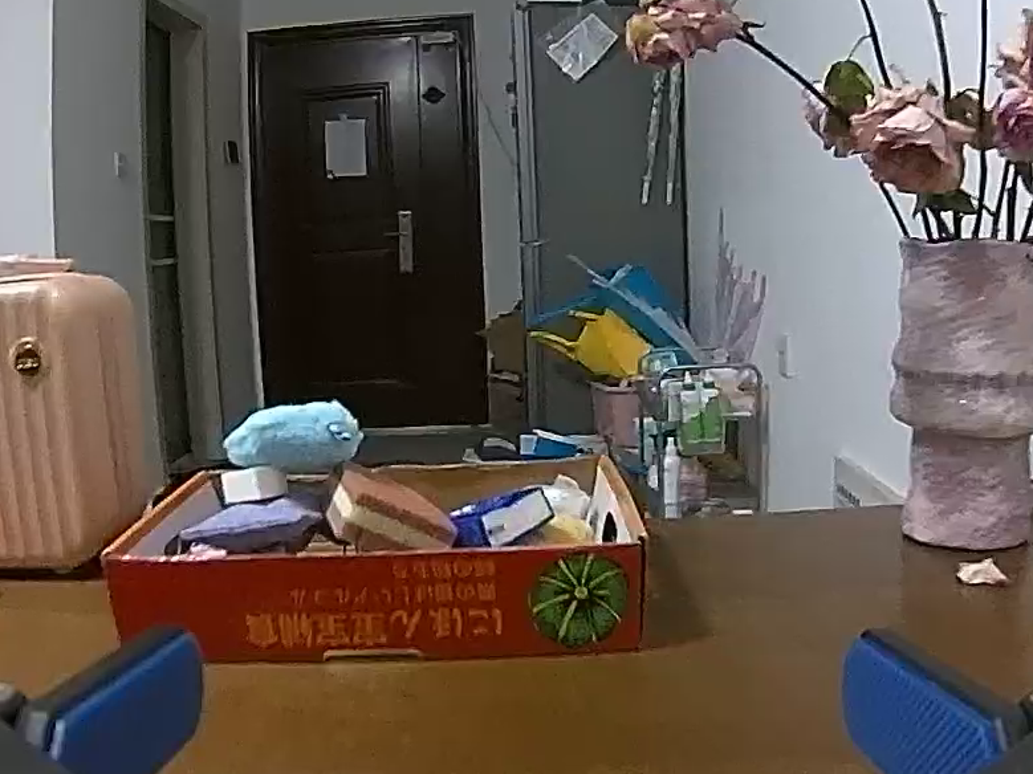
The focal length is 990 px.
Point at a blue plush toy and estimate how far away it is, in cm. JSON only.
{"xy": [292, 438], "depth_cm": 61.7}
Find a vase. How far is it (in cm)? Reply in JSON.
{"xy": [976, 347], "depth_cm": 68.2}
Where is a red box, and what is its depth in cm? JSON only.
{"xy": [431, 605], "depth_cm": 57.2}
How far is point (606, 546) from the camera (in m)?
0.569
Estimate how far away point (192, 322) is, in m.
4.289
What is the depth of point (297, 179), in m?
4.989
